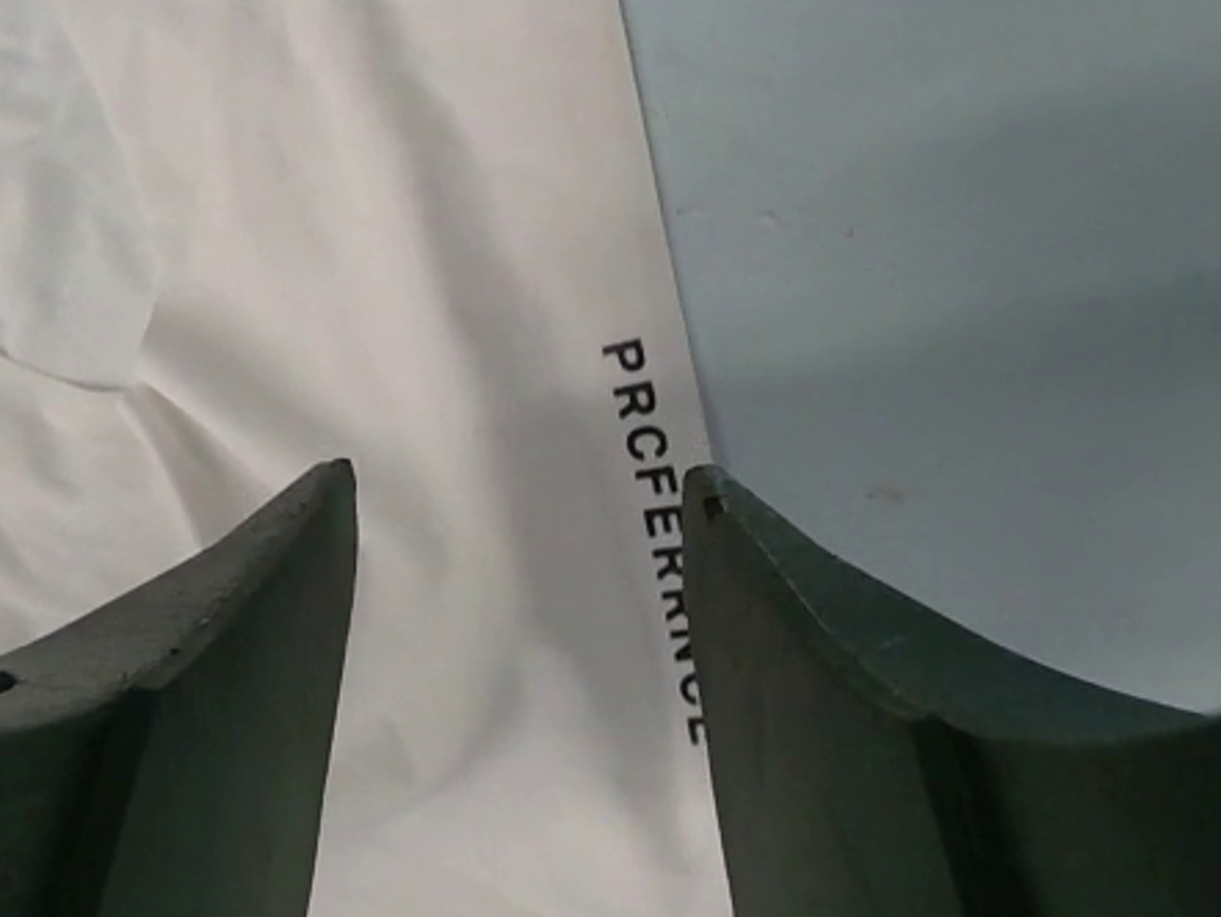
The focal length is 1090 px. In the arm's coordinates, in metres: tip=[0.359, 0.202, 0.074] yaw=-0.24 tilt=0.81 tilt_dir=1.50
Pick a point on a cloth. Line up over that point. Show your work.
Cloth: pixel (189, 164)
Where the gripper would land: (573, 423)
Gap right in the image ≈ -0.078 m
Gap up in the image ≈ 0.051 m
Image right, in the arm's axes = (cos(yaw), sin(yaw)) = (cos(-0.24), sin(-0.24)) = (0.971, -0.238)
Image up, in the arm's axes = (-sin(yaw), cos(yaw)) = (0.238, 0.971)
Move = gap right × image right + gap up × image up = -0.078 × (0.971, -0.238) + 0.051 × (0.238, 0.971) = (-0.064, 0.068) m
Target = tip + move = (0.359, 0.202) + (-0.064, 0.068) = (0.295, 0.270) m
Distance to move = √((-0.064)² + 0.068²) = 0.093 m
Lined up before the move (within 0.02 m)? 0.093 ≥ 0.02, so no
